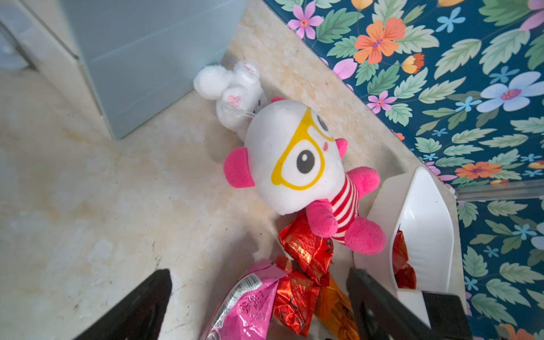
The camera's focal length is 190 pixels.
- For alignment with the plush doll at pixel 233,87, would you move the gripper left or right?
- Left.
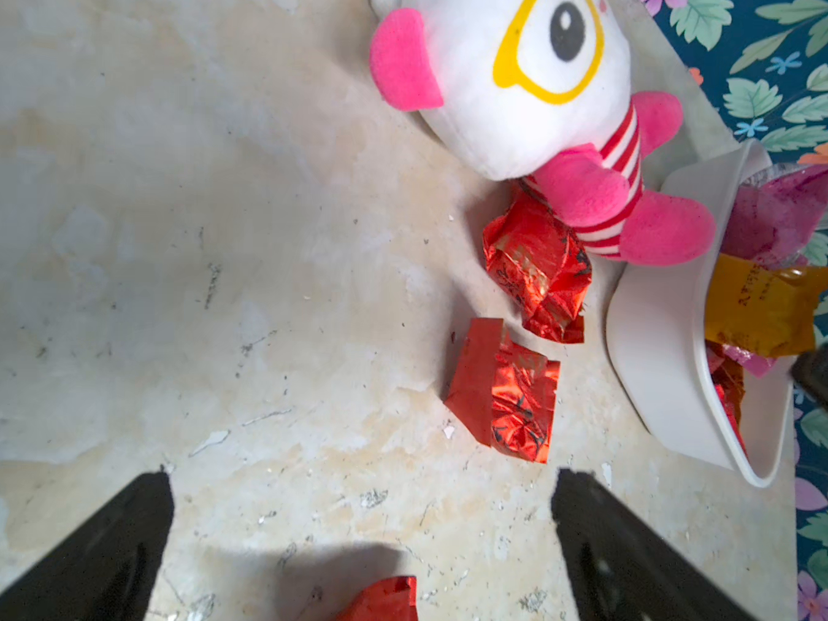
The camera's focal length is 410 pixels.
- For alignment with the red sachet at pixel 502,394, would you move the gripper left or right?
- Right.
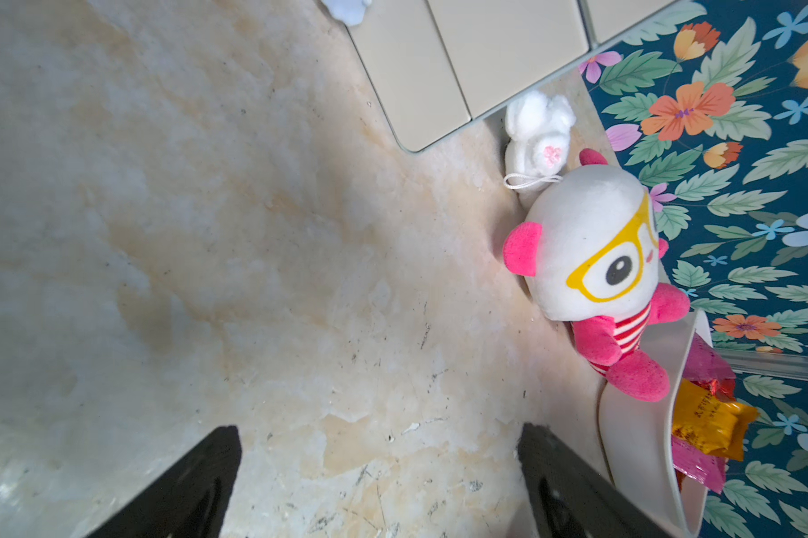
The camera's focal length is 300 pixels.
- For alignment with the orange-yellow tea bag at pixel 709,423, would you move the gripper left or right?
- Right.
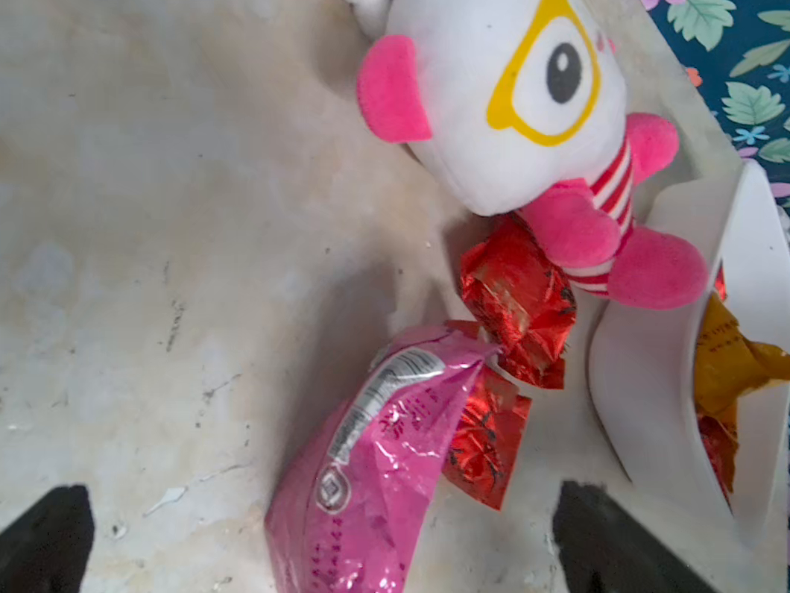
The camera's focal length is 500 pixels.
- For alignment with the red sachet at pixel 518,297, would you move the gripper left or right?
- Right.
